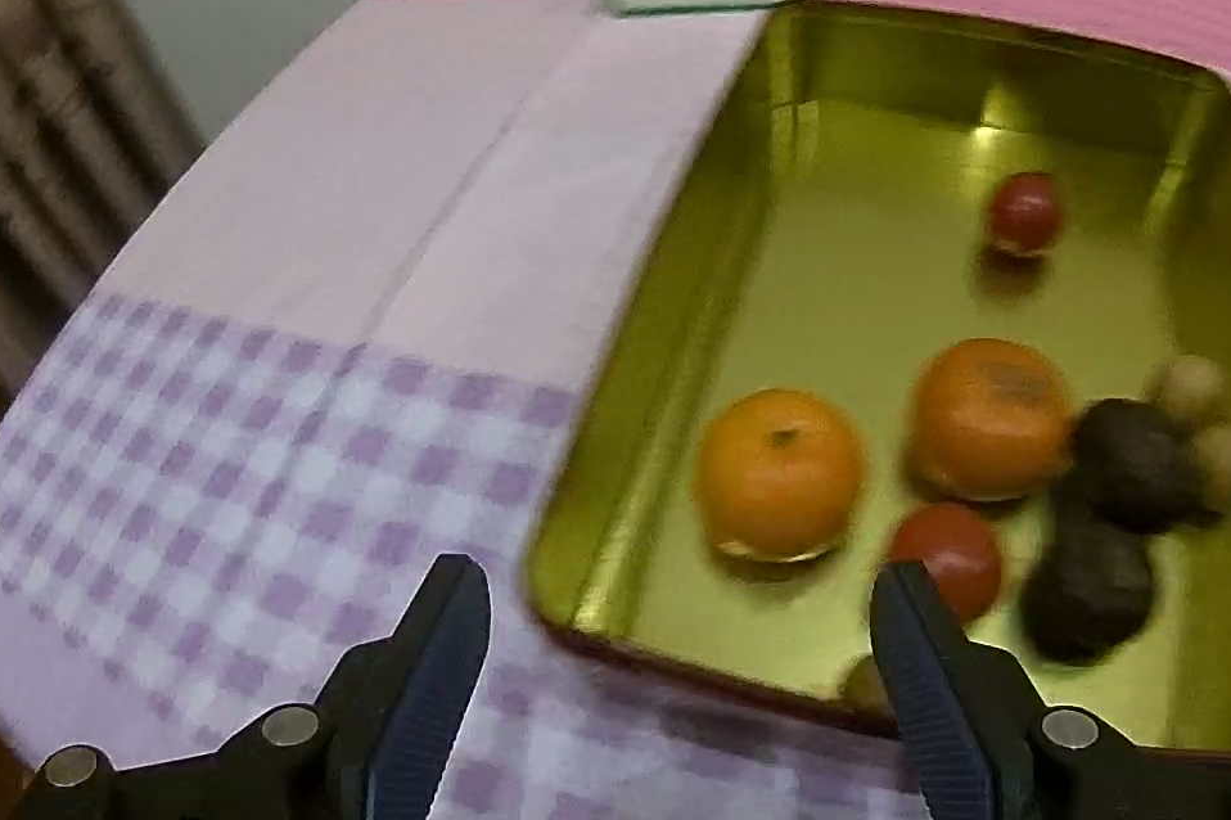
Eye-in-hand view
Prompt: Let me know whether the orange fruit at 783,459 exceeds 62 mm in width.
Response: no

Prompt: I'd like the distance from the camera to the orange fruit at 783,459.
Response: Depth: 175 mm.

